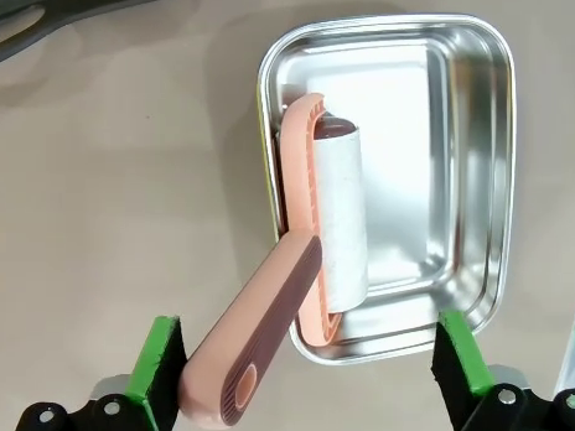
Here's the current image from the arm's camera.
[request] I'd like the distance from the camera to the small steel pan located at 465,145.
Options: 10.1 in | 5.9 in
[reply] 10.1 in
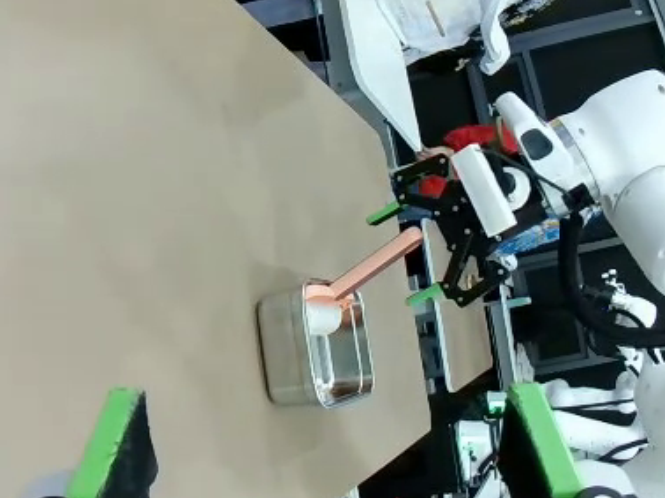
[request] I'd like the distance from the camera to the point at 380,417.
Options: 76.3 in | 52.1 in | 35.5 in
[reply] 35.5 in
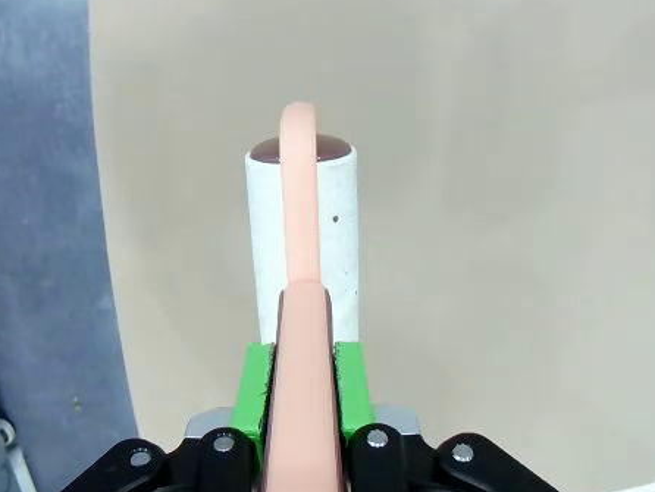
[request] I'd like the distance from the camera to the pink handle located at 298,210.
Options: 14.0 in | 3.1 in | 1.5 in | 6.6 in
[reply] 6.6 in
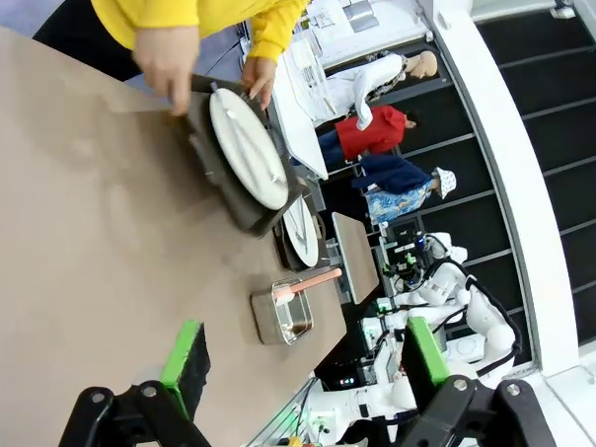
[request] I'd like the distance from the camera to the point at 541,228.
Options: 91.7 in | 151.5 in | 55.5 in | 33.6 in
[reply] 151.5 in
